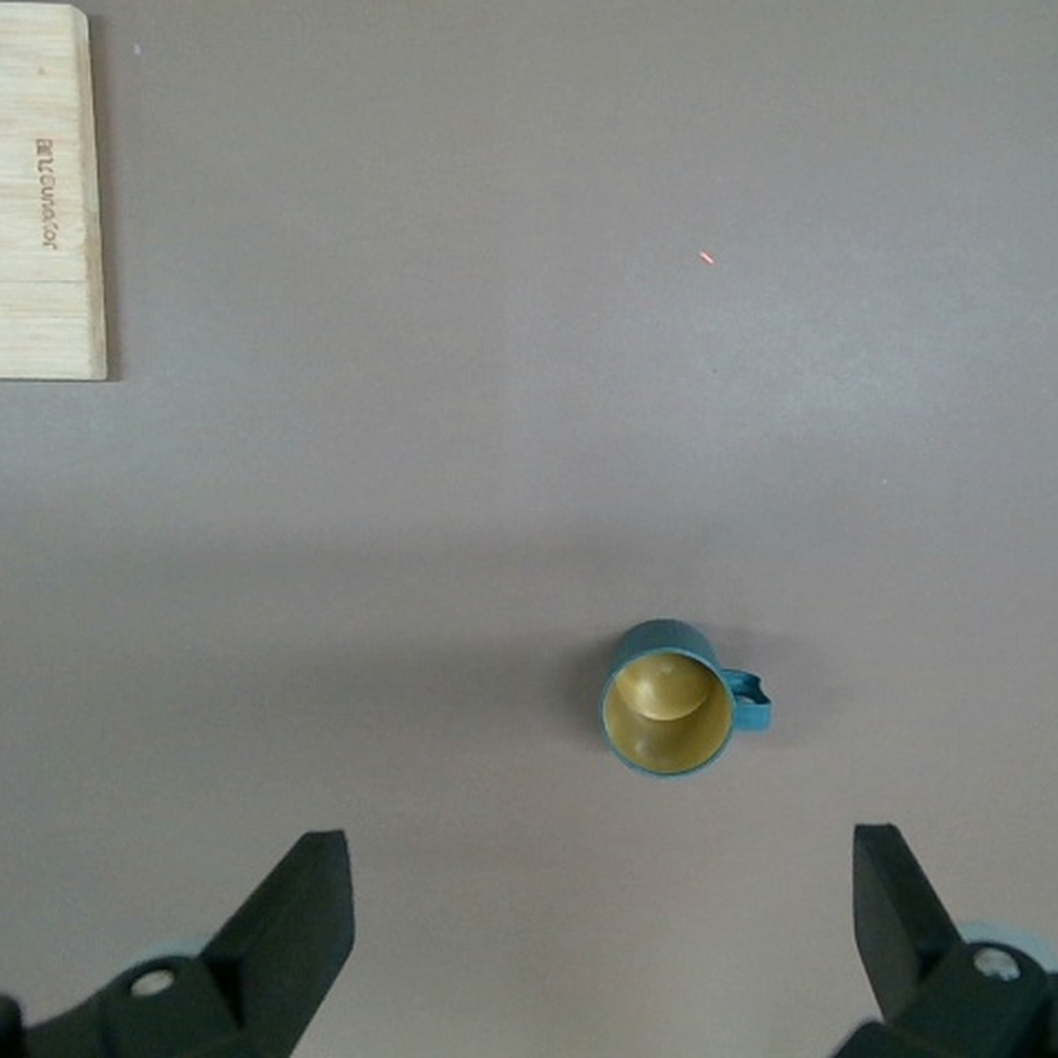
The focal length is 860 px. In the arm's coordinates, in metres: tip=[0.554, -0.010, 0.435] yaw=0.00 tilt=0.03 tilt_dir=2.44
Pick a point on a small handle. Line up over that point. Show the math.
Small handle: pixel (749, 703)
Spot straight below the gripper: (653, 556)
Offset right in the picture ~ 0.063 m
Offset up in the picture ~ -0.089 m
Picture right, in the arm's axes = (cos(yaw), sin(yaw)) = (cos(0.00), sin(0.00)) = (1.000, 0.000)
Picture up, in the arm's axes = (-sin(yaw), cos(yaw)) = (0.000, 1.000)
Move = offset right * picture right + offset up * picture up = 0.063 * (1.000, 0.000) + (-0.089) * (0.000, 1.000) = (0.063, -0.089) m
Target = tip + move = (0.554, -0.010) + (0.063, -0.089) = (0.617, -0.099) m
Distance to move = sqrt(0.063**2 + (-0.089)**2) = 0.109 m
Lined up before the move (within 0.02 m)? 0.109 >= 0.02, so no
